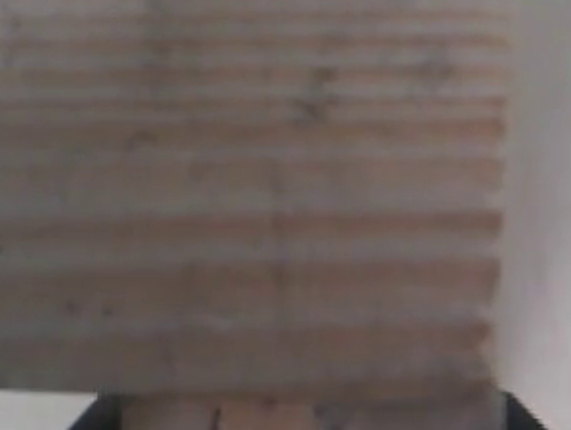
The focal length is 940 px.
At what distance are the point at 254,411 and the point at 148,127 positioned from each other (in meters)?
0.031

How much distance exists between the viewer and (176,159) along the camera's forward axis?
0.085 m

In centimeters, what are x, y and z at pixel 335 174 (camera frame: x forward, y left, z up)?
(8.5, -0.5, 0.4)

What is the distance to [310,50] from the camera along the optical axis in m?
0.085

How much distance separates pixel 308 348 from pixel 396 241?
0.013 m

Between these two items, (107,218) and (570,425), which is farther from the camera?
(570,425)

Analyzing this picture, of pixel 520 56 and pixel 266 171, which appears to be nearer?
pixel 266 171

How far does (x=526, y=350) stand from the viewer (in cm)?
13.5

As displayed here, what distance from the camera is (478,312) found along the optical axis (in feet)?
0.281

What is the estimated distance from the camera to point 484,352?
8.6 centimetres

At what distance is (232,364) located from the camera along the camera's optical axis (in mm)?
86

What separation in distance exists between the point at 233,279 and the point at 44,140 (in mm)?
21

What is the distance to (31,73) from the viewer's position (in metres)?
0.085

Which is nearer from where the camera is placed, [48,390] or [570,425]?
[48,390]

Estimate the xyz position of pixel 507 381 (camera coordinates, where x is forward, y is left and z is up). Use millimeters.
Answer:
(135, -32, -24)

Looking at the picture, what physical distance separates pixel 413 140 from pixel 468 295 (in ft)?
0.049

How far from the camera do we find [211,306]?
0.282 feet

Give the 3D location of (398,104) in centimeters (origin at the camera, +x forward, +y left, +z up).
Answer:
(8.5, -1.0, 1.0)

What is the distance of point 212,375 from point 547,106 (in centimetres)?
7.0

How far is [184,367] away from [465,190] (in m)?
0.030

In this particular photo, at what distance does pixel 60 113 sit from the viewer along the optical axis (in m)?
0.085
